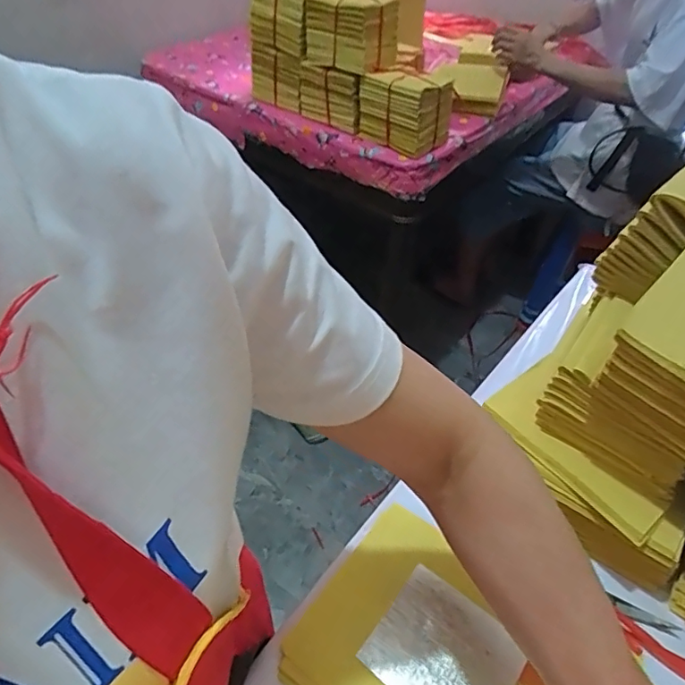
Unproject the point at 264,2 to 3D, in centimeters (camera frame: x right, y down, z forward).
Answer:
(-17.7, -76.9, 119.8)

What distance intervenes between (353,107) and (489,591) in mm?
1118

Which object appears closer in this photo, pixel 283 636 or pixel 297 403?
pixel 297 403

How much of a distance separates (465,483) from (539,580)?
60 millimetres

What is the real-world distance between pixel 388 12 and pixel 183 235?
3.676 feet

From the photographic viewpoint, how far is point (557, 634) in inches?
10.76

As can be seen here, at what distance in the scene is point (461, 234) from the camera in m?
2.066

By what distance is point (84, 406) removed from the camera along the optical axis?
172 mm

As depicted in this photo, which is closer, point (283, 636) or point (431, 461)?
point (431, 461)

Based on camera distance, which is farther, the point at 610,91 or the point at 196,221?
the point at 610,91

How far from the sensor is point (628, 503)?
427mm

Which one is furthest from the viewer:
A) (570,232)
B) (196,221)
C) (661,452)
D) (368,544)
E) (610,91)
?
(570,232)

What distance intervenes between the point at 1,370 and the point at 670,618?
1.672ft

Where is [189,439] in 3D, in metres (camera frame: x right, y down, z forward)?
(-0.057, 0.036, 0.197)

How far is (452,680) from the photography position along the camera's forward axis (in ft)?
1.294

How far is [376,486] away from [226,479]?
52.82 inches

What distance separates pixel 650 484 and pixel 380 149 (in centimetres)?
92.6

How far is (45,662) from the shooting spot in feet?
0.542

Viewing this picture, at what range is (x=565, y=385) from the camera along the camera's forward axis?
43.4cm

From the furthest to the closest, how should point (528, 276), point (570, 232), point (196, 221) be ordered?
point (528, 276), point (570, 232), point (196, 221)

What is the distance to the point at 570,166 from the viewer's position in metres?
1.512

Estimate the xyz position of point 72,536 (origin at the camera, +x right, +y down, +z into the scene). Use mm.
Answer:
(-83, 60, 164)

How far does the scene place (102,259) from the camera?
0.173m
